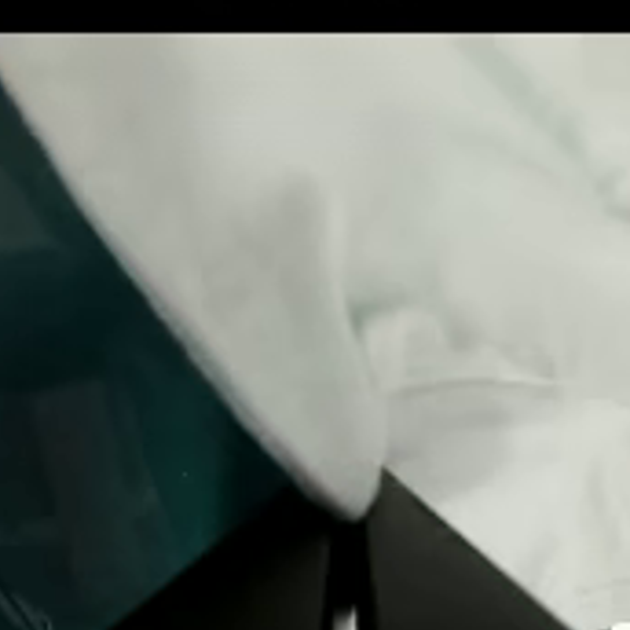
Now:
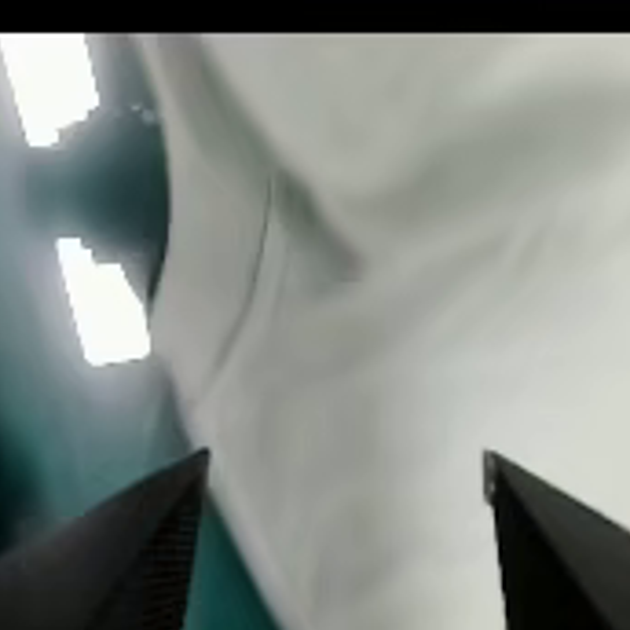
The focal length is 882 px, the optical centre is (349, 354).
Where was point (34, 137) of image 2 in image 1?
out of view
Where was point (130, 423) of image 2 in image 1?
out of view
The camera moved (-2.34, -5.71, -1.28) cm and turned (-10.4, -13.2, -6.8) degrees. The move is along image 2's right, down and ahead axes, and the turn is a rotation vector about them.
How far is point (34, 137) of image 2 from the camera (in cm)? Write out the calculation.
In image 1: out of view, so can't triangulate
Depth ≈ 23.8 cm
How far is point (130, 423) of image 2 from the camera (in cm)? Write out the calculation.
In image 1: out of view, so can't triangulate
Depth ≈ 27.3 cm
